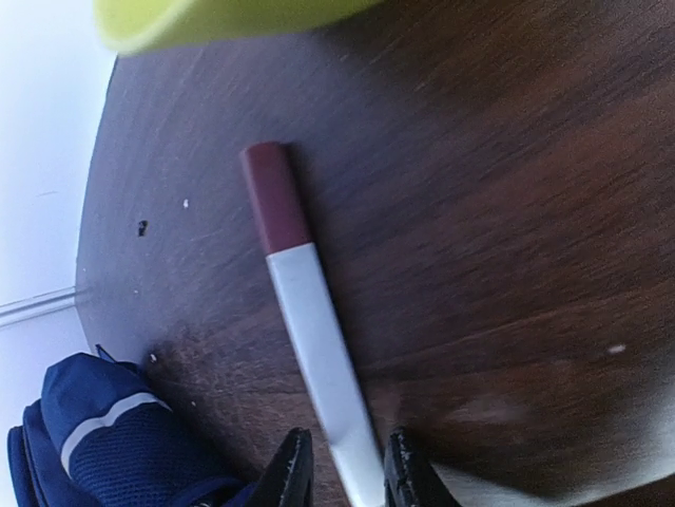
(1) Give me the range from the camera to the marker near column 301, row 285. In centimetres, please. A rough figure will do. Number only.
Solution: 9
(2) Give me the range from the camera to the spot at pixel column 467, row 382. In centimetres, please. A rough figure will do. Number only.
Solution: 8
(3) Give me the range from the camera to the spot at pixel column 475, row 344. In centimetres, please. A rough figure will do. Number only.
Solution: 7
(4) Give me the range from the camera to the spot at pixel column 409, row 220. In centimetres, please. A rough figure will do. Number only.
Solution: 8
